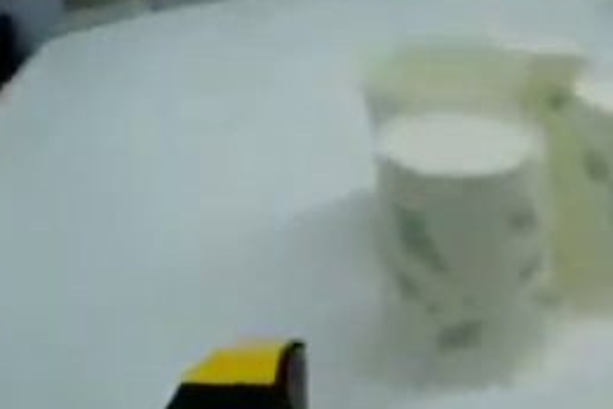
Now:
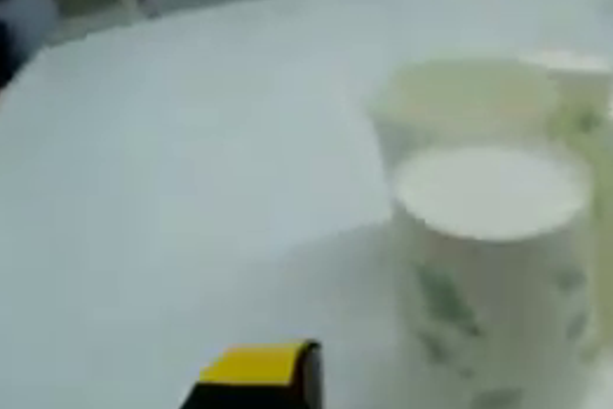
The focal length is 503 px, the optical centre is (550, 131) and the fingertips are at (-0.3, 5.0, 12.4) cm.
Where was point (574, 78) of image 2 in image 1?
[547, 59]
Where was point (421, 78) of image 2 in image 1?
[412, 59]
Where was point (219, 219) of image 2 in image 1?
[222, 197]
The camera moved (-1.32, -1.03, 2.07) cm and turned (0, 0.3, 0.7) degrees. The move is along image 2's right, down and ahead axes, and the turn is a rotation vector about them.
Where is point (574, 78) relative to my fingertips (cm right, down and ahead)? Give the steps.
Same point in image 1: (547, 59)
Lens distortion: small
Corrected for the turn = (547, 59) rotated by (0, -0.3, -0.7) degrees = (543, 59)
Parallax in x = 543 - 574 = -31 px
Pixels from centre = 543 - 550 = -7 px
Depth = (focal length * move right - pixels from centre * move ahead) / parallax = (503 * (-1.32) - (-7) * 2.07) / (-31) = (-663.96 - (-14.49)) / (-31) = -649.47 / (-31) = 21.0 cm
Right of the camera = (x - centre x) * depth / focal length = (574 - 550) * 21.0 / 503 = 1.0 cm
Down from the camera = (y - centre y) * depth / focal length = (78 - 131) * 21.0 / 503 = -2.2 cm
Offset = (right, down, depth) - fingertips = (1.0, -2.2, 21.0) - (-0.3, 5.0, 12.4) = (1.3, -7.2, 8.6) cm
Between the fingers? no
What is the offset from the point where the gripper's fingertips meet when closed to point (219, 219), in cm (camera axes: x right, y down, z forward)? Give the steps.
Same point in image 1: (222, 197)
Lens distortion: too large to triangulate
Estimated depth ≈ 22.4 cm
Right of the camera ≈ -17.8 cm
Down from the camera ≈ 4.8 cm
Offset = (right, down, depth) - fingertips = (-17.8, 4.8, 22.4) - (-0.3, 5.0, 12.4) = (-17.5, -0.2, 10.0) cm
Between the fingers? no
